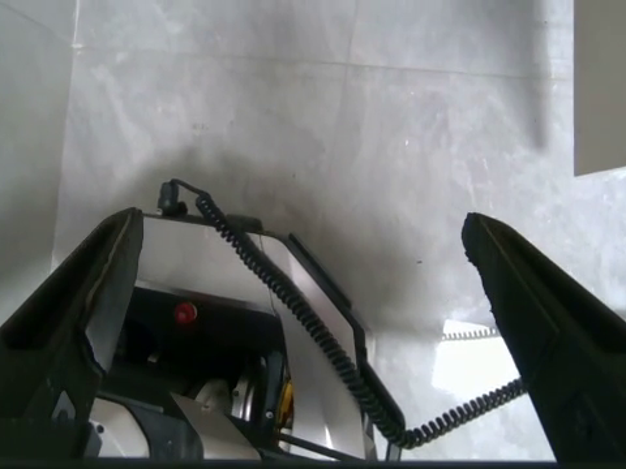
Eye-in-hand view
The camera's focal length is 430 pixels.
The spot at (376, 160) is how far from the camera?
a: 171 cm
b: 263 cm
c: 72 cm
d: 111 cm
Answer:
c: 72 cm
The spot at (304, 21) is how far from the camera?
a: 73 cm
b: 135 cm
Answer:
a: 73 cm
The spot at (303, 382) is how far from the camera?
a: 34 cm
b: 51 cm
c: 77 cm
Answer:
b: 51 cm
